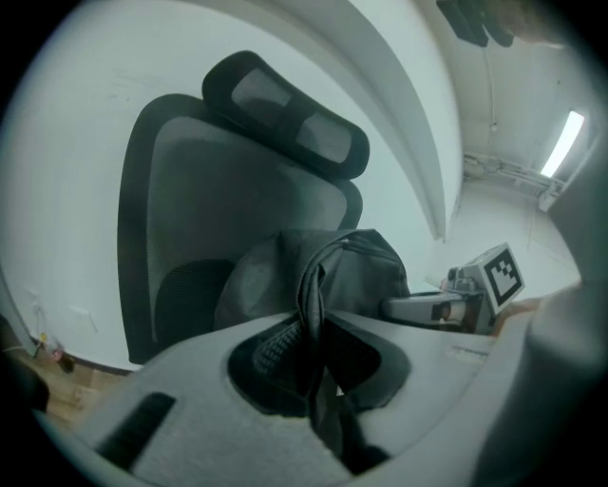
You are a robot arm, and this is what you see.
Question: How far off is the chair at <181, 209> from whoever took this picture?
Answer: ~19.5cm

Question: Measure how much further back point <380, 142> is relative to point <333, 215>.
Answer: ~12.6cm

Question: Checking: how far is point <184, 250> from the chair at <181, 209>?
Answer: ~7.1cm

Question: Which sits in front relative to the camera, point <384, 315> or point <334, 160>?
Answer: Point <384, 315>

